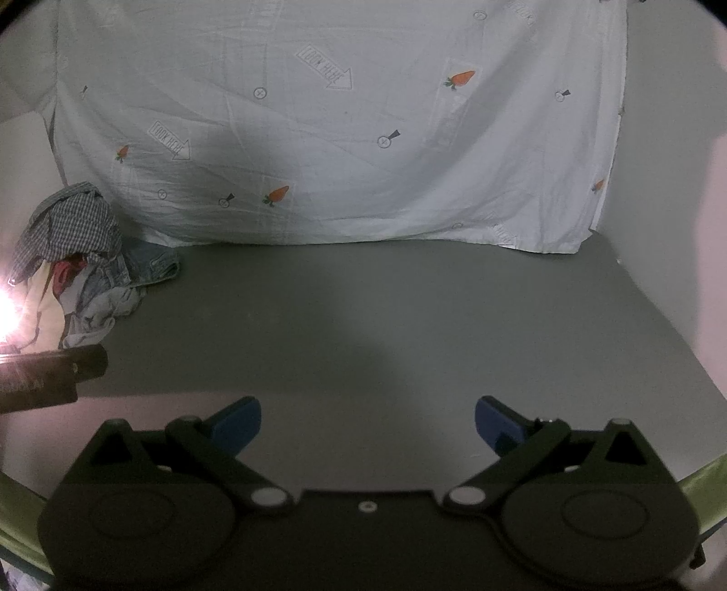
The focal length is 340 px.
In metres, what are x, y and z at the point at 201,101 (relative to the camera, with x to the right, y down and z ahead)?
(-0.384, -0.485, 0.580)

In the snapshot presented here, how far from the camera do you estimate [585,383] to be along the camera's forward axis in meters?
0.486

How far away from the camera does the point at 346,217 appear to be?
783 mm

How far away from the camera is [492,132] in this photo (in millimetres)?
656

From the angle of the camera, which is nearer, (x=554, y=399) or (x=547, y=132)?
(x=554, y=399)

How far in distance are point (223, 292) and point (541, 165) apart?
80.9cm

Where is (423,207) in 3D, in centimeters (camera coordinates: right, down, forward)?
(12.6, -26.2, 78.3)

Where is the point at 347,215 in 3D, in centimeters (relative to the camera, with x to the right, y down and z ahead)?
(-5.6, -23.8, 78.2)

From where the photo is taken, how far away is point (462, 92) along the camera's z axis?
0.589 m

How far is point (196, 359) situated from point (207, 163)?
0.468 meters

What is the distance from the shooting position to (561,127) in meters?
0.637

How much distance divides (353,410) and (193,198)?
65.3 cm

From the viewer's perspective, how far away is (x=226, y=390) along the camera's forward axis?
0.470 meters

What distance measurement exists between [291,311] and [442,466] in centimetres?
39.1

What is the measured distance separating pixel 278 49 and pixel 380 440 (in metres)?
0.761

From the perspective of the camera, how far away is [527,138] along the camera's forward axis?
2.176ft

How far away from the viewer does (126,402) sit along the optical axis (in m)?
0.430

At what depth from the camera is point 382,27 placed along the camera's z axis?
506 millimetres

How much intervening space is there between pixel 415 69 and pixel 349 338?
1.859 ft
